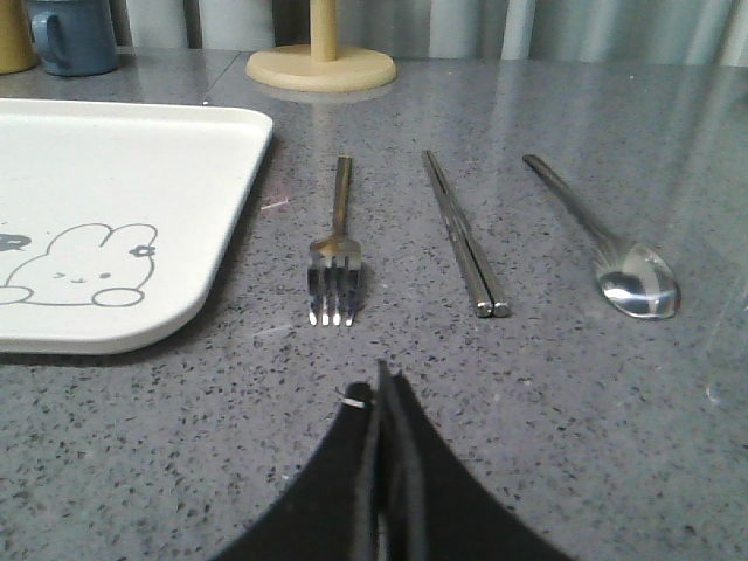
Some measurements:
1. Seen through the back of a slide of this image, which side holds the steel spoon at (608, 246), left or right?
Left.
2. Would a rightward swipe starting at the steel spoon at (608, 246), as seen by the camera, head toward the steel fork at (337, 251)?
No.
